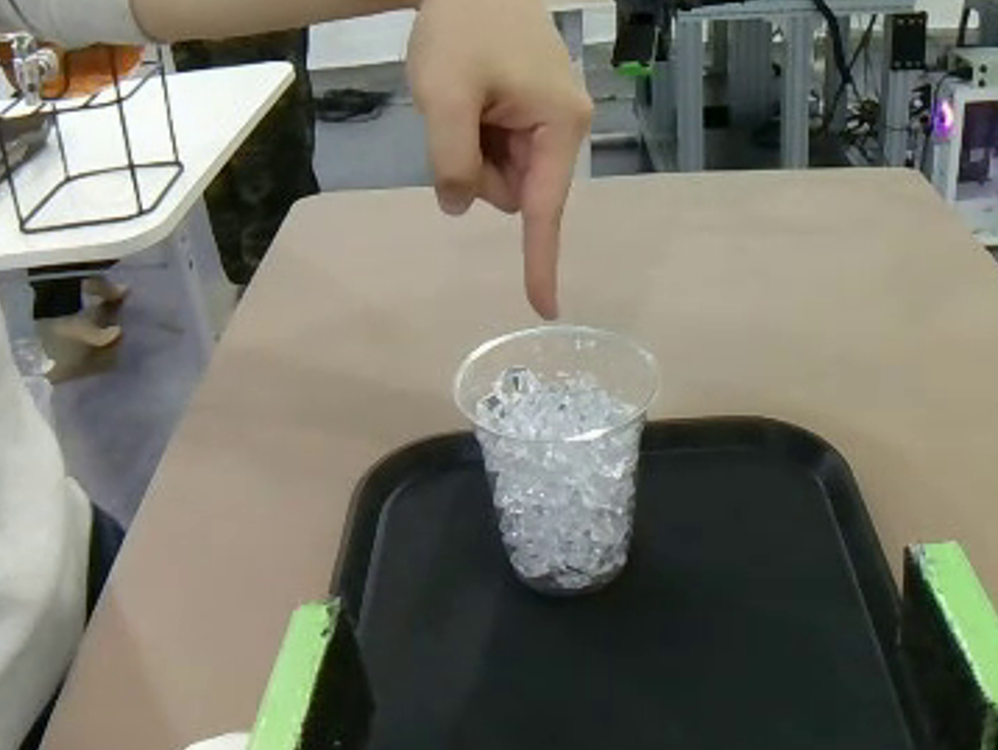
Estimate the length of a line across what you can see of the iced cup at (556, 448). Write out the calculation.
True size ~ 12.6 cm
Endpoints: (556, 327), (556, 592)
Size in the image = 592 - 327 = 265 px
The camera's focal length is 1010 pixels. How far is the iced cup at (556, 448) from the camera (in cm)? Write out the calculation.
Distance = focal length * true size / size in the image = 1010 * 12.6 / 265 = 48.0 cm
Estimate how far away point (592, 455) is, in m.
0.42
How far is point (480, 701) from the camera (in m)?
0.41
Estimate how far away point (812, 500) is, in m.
0.53
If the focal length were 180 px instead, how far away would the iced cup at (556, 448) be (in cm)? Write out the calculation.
Distance = focal length * true size / size in the image = 180 * 12.6 / 265 = 8.6 cm
